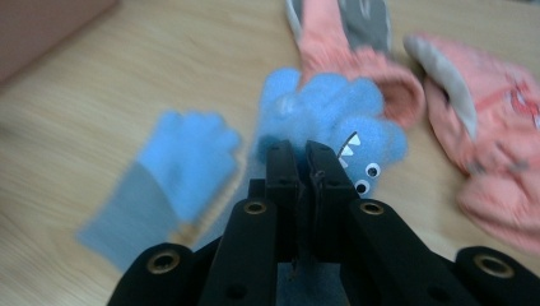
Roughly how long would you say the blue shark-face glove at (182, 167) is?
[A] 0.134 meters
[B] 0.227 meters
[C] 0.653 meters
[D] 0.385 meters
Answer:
A
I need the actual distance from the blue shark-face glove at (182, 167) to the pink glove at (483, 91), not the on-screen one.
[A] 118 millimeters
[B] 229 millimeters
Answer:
B
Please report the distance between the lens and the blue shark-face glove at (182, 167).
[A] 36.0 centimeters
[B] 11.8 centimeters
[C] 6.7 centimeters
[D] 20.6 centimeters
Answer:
D
